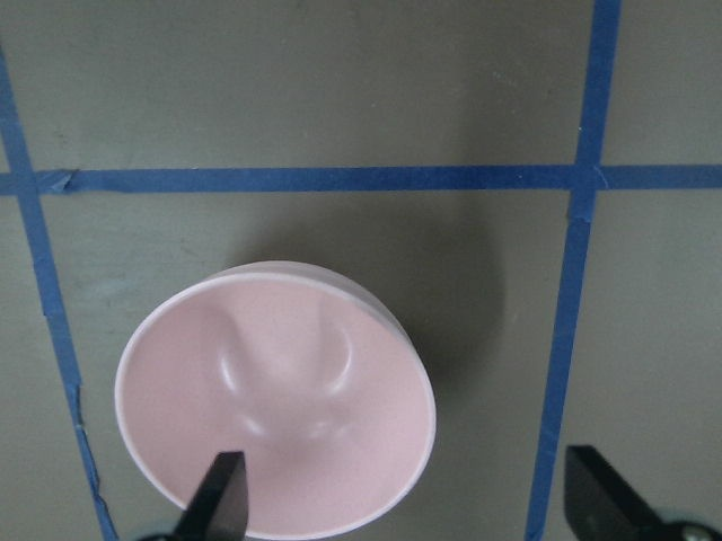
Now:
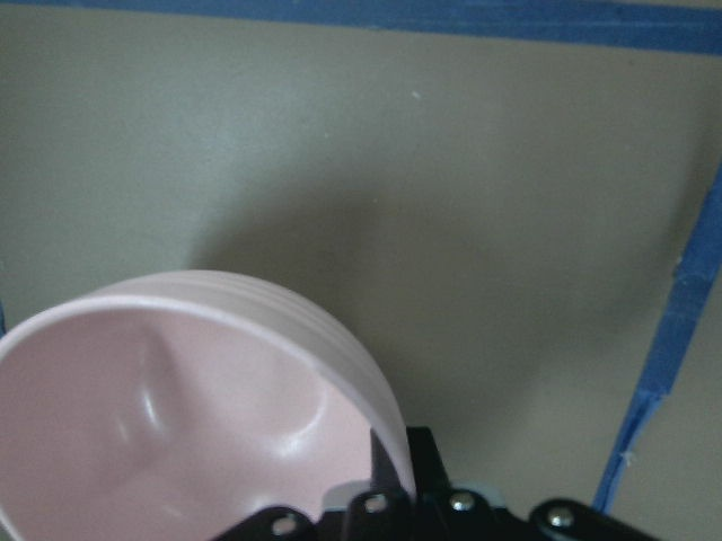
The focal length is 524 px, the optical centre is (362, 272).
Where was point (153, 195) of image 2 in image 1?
out of view
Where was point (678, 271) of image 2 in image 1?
[42, 310]
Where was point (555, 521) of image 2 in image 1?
on the gripper
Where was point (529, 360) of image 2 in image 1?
out of view
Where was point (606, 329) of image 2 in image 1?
[26, 351]
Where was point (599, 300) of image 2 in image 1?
[13, 334]
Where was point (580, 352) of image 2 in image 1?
[20, 367]
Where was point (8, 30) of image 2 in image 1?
out of view
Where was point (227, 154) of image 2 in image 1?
out of view
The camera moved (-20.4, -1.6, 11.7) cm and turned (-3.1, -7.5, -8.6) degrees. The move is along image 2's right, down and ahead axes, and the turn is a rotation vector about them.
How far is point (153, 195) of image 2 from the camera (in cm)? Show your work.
Match in image 1: out of view, so can't triangulate
Estimated depth ≈ 17.2 cm
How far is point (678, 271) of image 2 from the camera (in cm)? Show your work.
Match in image 1: (42, 310)
Lens distortion: small
With the camera's turn undone = (42, 310) rotated by (3.1, 7.5, 8.6) degrees = (130, 240)
Disparity in x = 130 − 678 = -548 px
Pixels from centre = 130 − 362 = -232 px
Depth = (focal length × move right − pixels from centre × move ahead) / disparity = (524 × (-20.4) − (-232) × 11.7) / (-548) = (-10689.6 − (-2714.4)) / (-548) = -7975.2 / (-548) = 14.6 cm
